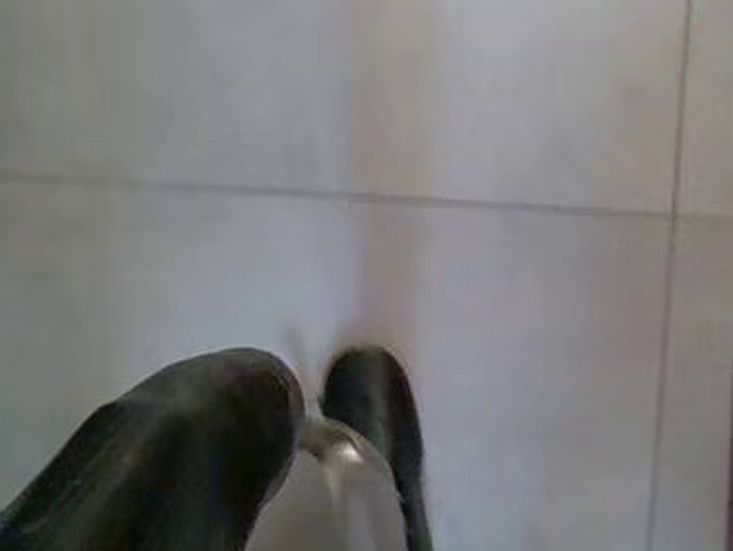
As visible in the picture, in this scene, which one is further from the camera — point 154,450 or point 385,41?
point 385,41

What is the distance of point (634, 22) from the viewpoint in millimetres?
595

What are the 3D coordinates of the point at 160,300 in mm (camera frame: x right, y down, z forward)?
(-158, 21, 634)

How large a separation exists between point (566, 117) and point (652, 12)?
103 mm

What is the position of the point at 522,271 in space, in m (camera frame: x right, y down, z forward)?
(0.120, -0.003, 0.602)

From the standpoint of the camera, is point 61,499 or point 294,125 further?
point 294,125

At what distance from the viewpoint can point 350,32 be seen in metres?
0.617

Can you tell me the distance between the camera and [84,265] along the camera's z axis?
640mm

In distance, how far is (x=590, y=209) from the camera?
0.596 m

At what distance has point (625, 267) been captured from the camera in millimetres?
594

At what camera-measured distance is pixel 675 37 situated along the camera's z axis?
591 millimetres

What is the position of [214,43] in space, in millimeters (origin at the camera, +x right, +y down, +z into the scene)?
(-113, -174, 630)

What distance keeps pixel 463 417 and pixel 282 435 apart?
520 millimetres

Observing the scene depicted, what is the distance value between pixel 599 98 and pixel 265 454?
1.823 ft

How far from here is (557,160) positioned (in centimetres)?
59.8

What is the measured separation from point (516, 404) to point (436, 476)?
85 mm

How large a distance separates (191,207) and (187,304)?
7.5 centimetres

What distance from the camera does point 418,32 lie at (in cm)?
61.2

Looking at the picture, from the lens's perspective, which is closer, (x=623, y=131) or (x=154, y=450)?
(x=154, y=450)

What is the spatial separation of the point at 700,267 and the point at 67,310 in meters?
0.493

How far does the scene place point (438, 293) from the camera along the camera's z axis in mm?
609
